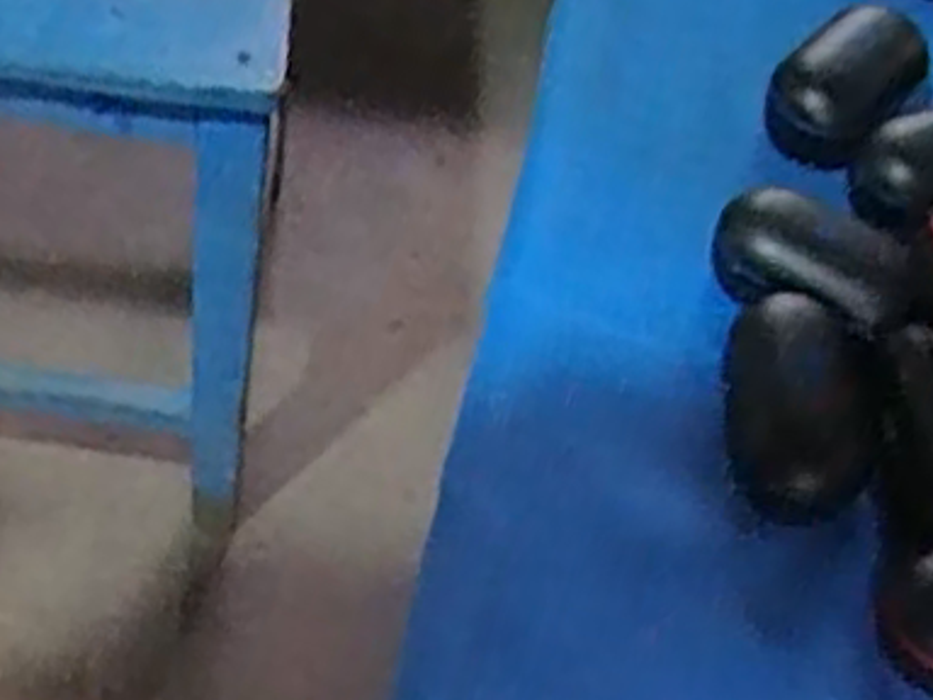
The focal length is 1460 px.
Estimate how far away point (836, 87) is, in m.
0.480
